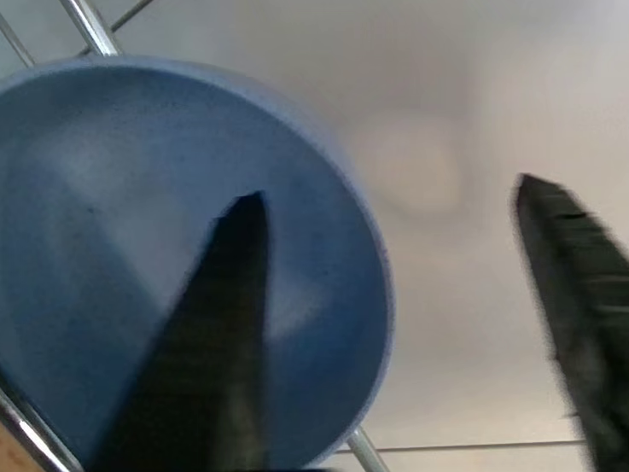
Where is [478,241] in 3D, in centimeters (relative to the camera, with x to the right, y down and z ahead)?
(8.2, 0.3, 27.4)

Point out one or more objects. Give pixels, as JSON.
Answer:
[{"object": "blue bowl", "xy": [133, 255]}]

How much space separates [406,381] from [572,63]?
8.44 inches

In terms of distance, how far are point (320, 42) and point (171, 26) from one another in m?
0.082

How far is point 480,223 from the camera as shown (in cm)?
26.8

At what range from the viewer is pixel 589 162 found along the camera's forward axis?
0.230 m

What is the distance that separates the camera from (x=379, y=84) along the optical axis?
0.825ft

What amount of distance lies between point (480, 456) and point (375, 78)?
10.03 inches

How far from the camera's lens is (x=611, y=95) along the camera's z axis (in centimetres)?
21.2

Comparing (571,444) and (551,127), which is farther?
(571,444)

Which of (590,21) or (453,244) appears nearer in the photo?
(590,21)

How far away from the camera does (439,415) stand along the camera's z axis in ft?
1.156

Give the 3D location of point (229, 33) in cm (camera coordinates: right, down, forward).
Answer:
(-4.1, -9.8, 27.1)

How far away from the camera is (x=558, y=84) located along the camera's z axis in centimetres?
21.9

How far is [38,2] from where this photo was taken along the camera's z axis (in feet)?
0.952

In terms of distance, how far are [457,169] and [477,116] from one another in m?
0.028

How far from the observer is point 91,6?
294 mm
